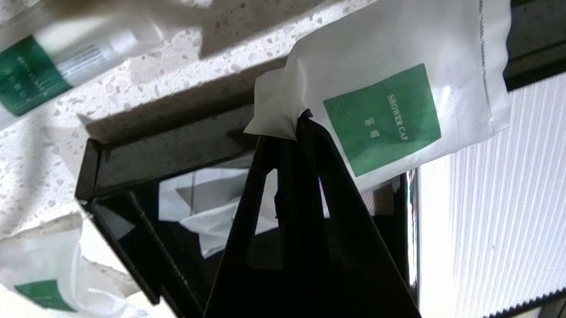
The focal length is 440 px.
Input: camera to the shower-cap packet at (x=399, y=89) distance pls
[centimeters]
Output: About 14.1 cm.
Input: Which would the camera see as farther away: the spot at (x=513, y=138) or the spot at (x=376, y=29)?
Output: The spot at (x=513, y=138), I'd say.
Input: If you measured straight from the spot at (x=506, y=311) to the shower-cap packet at (x=399, y=89) with a ruler, what would you get? [centimeters]
Output: roughly 25.8 cm
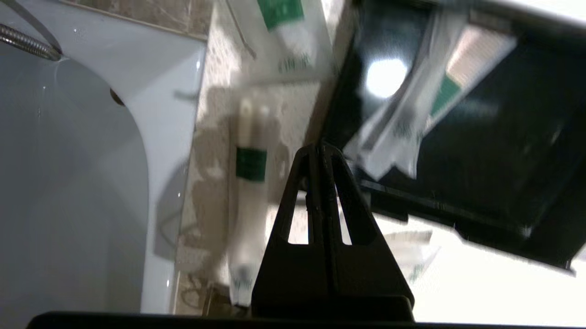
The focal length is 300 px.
Input: camera to the long packet at (x=249, y=183) distance pls
[centimeters]
Output: About 26.4 cm.
Input: Which would the camera see as farther away: the spot at (x=493, y=296) or the spot at (x=530, y=57)?
Output: The spot at (x=493, y=296), I'd say.
Input: If you measured straight from the long packet at (x=249, y=183) to the spot at (x=537, y=31) with a ruler, what would you get? [centimeters]
Output: roughly 23.5 cm
